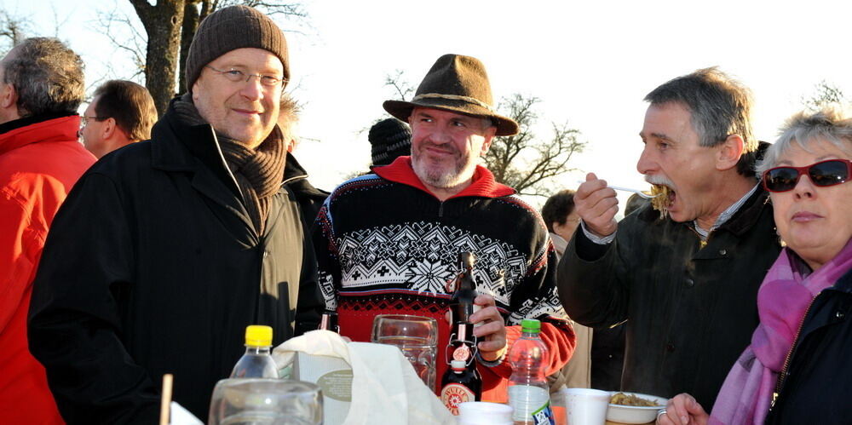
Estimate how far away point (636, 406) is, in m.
2.549
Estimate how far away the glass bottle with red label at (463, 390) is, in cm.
270.5
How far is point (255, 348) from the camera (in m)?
1.897
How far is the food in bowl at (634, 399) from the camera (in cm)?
268.0
